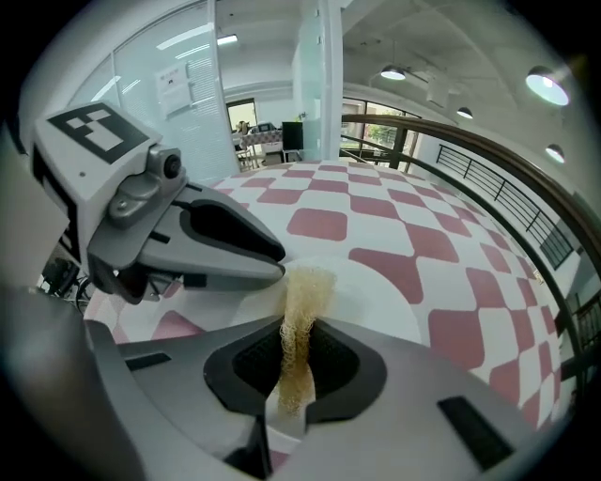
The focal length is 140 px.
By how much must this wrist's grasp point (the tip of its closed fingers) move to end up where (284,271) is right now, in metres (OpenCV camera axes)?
(-0.007, -0.029, 0.012)

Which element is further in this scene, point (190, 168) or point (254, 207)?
point (190, 168)

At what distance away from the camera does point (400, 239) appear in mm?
174

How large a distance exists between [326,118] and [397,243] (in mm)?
1442

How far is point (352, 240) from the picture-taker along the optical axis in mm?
177

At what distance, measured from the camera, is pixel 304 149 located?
1.89 m

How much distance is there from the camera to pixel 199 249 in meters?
0.08

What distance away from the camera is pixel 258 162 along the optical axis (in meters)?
2.94

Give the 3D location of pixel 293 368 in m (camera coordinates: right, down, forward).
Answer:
(-0.005, 0.097, 0.088)

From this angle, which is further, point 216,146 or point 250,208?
point 216,146

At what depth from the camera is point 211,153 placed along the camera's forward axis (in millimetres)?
1077

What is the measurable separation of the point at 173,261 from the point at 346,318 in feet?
0.45

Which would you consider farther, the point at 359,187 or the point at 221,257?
the point at 359,187

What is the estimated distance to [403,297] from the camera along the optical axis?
11.3 centimetres

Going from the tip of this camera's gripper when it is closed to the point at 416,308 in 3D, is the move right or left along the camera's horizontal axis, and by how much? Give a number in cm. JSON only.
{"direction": "right", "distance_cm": 12.1}

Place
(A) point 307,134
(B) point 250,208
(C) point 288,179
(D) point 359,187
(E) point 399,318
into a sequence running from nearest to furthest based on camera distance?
(E) point 399,318, (B) point 250,208, (D) point 359,187, (C) point 288,179, (A) point 307,134

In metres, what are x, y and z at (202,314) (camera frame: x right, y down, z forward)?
(-0.097, 0.070, 0.115)

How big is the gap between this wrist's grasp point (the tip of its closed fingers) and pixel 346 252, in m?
0.10

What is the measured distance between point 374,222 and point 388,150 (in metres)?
0.94

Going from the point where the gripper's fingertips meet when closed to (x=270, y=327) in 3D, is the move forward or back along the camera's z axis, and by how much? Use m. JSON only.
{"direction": "back", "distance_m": 0.023}

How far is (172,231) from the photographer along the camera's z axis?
7.1cm

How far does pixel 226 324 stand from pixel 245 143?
115.31 inches

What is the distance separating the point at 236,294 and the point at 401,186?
412 mm

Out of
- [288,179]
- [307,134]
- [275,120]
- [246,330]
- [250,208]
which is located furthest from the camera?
[275,120]

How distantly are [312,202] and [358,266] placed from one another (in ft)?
0.49

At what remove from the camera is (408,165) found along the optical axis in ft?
12.41

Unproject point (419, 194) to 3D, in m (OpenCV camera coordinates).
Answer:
(0.286, -0.116, 0.271)
